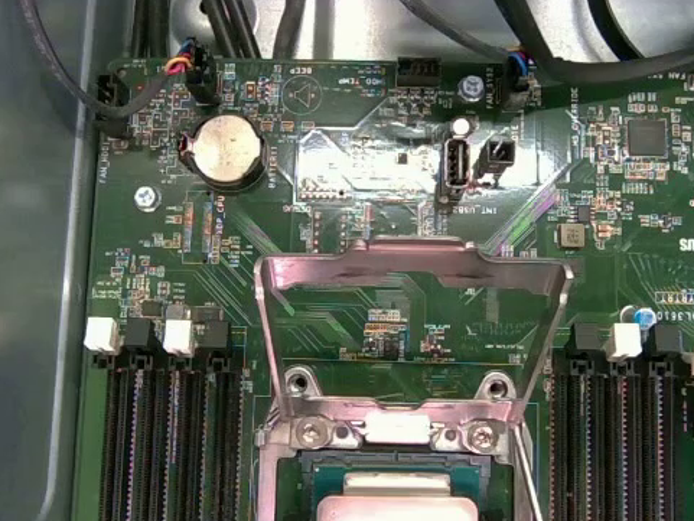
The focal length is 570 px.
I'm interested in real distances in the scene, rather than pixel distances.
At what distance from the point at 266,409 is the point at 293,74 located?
0.099 meters

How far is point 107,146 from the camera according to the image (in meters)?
0.174

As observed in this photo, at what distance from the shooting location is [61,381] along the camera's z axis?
0.157 m

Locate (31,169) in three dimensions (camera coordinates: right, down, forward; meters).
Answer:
(-0.079, -0.023, 0.145)

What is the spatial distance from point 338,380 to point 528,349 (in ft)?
0.179

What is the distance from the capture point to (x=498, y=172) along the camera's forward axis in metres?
0.166

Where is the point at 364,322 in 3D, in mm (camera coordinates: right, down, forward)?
(5, 18, 162)

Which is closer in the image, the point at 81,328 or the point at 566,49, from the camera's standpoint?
the point at 81,328

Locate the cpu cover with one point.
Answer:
(414, 266)

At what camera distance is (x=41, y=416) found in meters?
0.149

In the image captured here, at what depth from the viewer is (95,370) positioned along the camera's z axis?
161 mm

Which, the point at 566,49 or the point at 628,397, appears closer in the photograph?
the point at 628,397

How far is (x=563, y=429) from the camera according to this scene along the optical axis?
6.02 inches

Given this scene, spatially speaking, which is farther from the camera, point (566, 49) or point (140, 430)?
point (566, 49)

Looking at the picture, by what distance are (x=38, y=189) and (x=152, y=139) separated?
3.7 cm

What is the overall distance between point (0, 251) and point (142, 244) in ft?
0.133

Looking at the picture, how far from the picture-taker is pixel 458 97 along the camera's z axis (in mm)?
171

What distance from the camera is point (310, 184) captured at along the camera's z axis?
0.169 metres

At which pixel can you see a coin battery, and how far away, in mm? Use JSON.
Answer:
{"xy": [225, 153], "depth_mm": 166}
